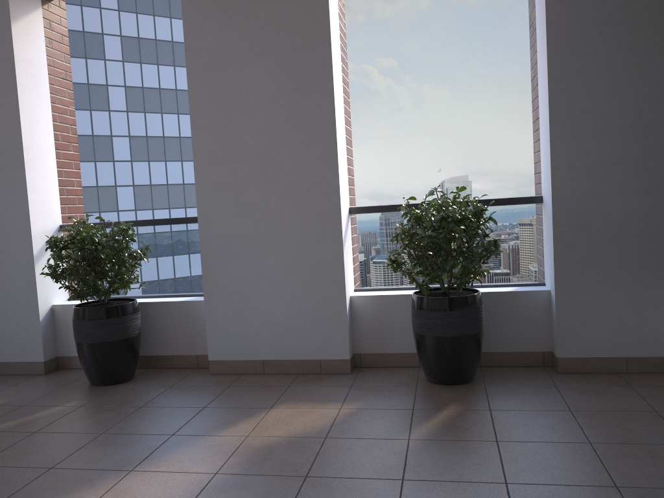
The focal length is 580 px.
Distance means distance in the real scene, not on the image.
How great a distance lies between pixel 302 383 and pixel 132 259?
1455mm

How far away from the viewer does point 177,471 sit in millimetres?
2511

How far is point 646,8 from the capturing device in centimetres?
331

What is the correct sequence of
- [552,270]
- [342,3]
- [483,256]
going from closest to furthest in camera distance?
[483,256] < [552,270] < [342,3]

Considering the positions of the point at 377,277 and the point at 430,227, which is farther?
the point at 377,277

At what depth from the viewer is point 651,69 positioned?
3.33m

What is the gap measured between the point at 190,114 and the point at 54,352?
6.94ft

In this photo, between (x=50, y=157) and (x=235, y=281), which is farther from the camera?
(x=50, y=157)

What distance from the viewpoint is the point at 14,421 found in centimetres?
328

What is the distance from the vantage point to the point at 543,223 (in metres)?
3.84

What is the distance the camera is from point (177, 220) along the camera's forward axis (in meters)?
4.32

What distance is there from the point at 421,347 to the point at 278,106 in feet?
5.89

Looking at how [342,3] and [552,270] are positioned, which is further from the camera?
[342,3]

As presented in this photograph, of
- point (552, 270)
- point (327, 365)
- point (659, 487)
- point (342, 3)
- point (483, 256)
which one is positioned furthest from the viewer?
point (342, 3)

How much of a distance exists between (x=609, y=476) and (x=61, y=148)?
4.33 meters

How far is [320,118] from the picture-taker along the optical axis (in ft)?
12.2

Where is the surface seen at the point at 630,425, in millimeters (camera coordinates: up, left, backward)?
(-832, -1412, -2718)

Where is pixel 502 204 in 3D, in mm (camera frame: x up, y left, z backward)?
(298, -1142, -3858)

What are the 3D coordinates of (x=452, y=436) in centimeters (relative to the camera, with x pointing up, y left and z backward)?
(-88, -57, -271)

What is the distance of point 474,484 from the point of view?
7.34 ft

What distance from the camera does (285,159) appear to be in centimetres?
379

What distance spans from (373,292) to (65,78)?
119 inches

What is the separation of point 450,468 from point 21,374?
341cm
